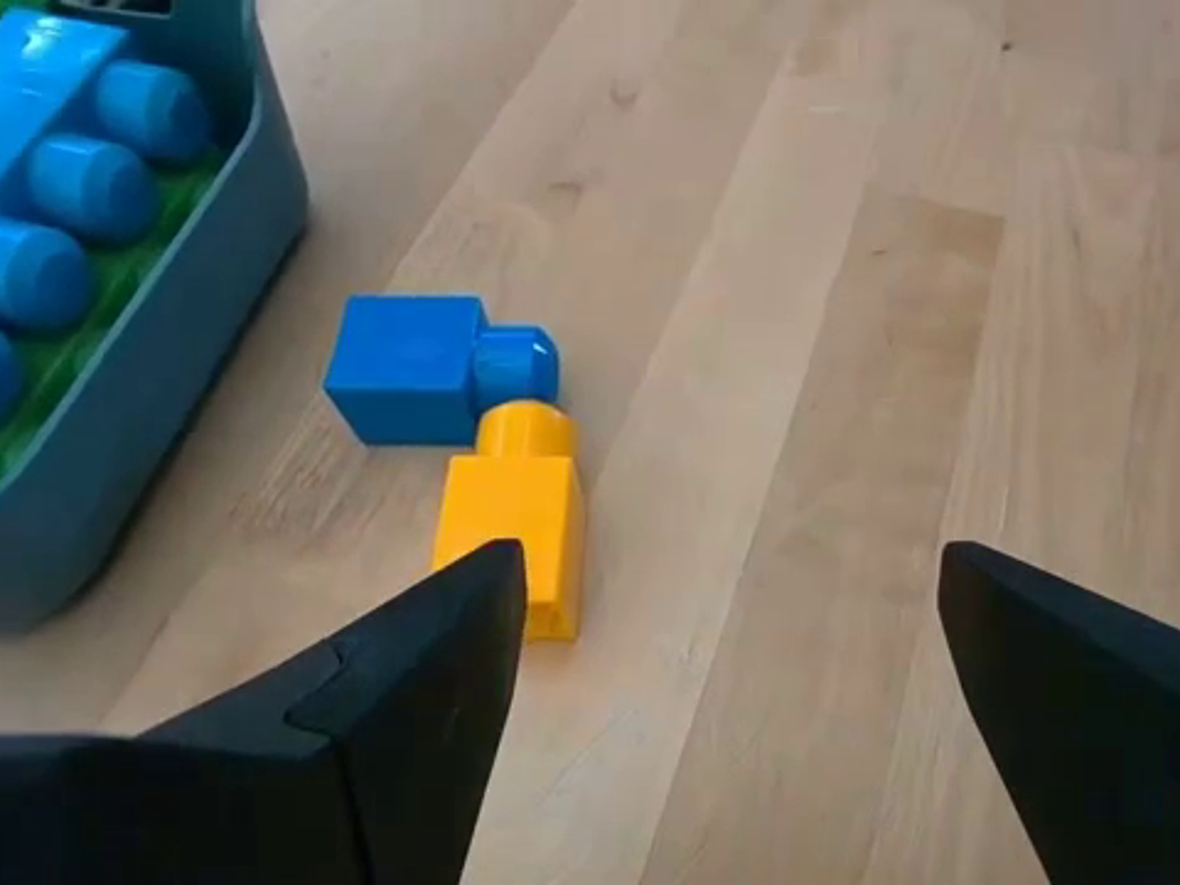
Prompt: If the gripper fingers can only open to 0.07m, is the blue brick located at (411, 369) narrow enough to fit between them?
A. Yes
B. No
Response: A

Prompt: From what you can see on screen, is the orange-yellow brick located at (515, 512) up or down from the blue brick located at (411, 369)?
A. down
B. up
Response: A

